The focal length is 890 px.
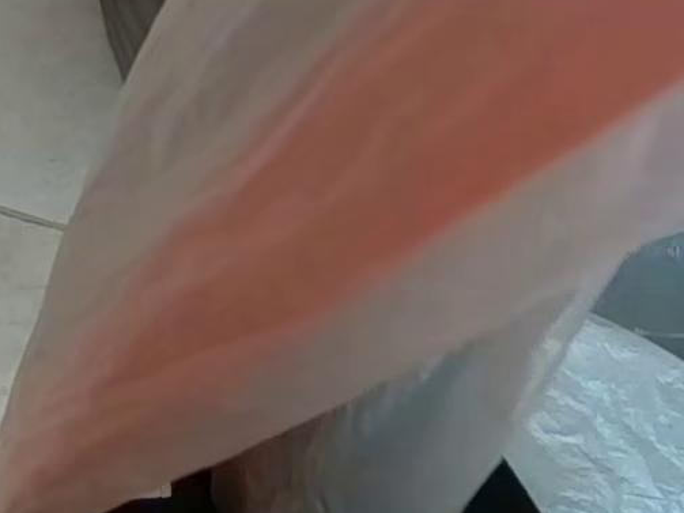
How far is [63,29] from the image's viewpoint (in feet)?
1.007

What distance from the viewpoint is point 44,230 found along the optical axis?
0.332 m

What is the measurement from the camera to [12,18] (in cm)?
29.6

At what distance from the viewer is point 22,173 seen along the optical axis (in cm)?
31.8

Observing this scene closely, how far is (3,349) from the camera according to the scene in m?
0.346
